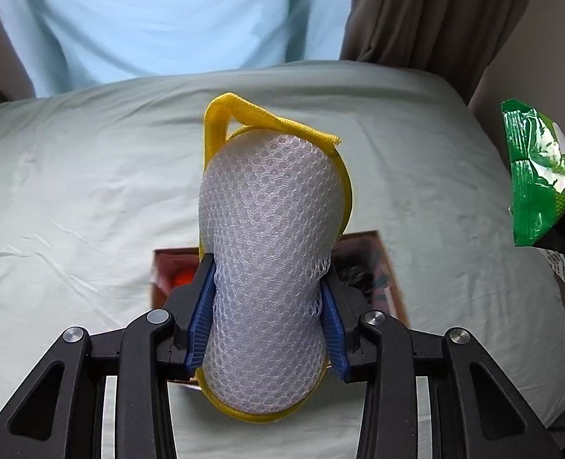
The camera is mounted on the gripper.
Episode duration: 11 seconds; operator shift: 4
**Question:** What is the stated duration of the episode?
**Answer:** 11 seconds

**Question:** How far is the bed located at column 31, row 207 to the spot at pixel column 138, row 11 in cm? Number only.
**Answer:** 62.7

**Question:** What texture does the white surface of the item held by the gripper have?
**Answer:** A honeycomb-like mesh

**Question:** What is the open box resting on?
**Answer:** The open box is resting on a pale grey-green sheet.

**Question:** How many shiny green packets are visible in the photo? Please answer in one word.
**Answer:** One

